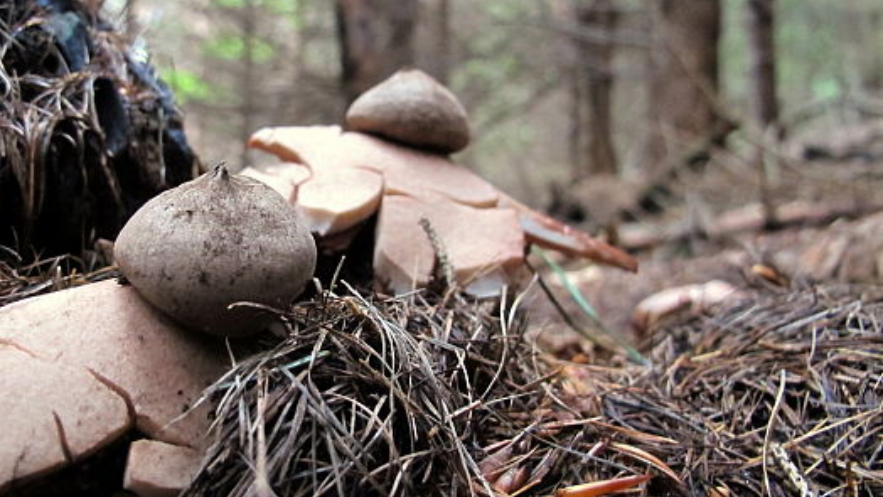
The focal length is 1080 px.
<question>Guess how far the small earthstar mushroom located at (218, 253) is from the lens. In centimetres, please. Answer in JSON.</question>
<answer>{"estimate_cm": 13.2}</answer>
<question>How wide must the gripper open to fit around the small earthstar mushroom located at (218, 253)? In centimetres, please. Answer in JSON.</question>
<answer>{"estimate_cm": 2.5}</answer>
